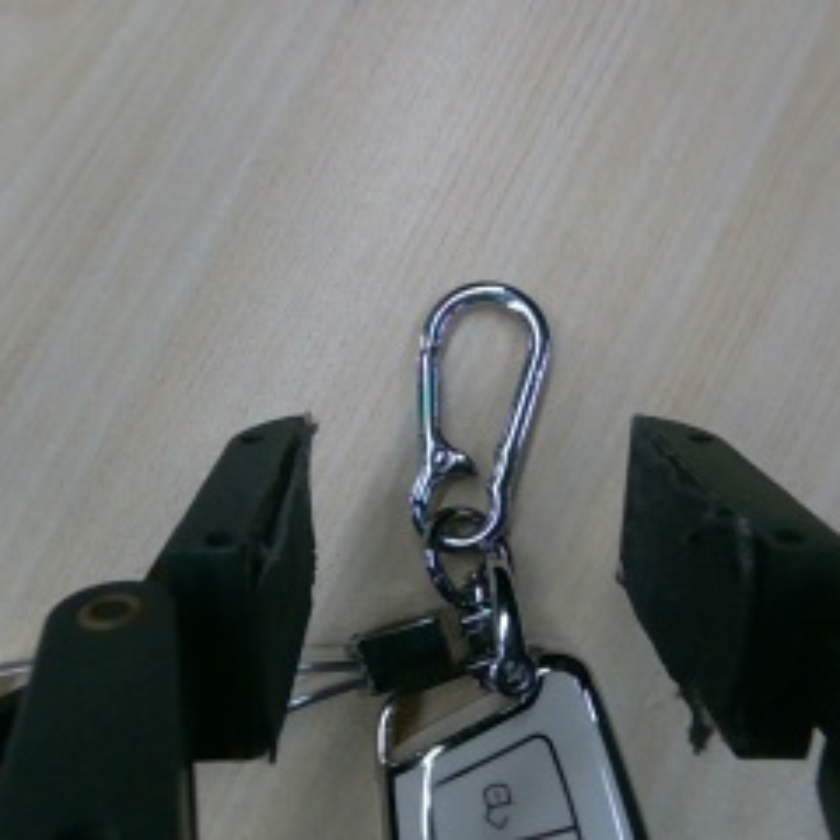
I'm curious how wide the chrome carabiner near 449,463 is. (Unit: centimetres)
roughly 1.9 centimetres
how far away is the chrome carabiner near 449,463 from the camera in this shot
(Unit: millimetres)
Its depth is about 127 millimetres.
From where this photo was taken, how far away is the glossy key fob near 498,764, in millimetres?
About 110 millimetres.
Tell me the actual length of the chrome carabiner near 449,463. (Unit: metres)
It comes to about 0.045 metres.
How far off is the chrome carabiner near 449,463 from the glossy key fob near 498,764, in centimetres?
I get 4.7 centimetres.
